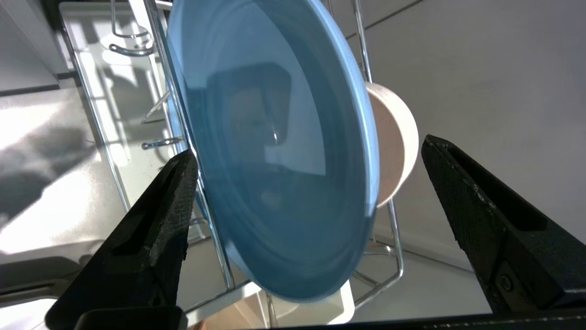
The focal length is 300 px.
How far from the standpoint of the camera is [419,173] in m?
0.355

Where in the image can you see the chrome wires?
(396, 238)

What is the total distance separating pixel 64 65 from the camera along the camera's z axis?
0.493 m

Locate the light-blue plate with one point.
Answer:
(274, 151)

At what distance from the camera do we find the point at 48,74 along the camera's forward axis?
479 millimetres
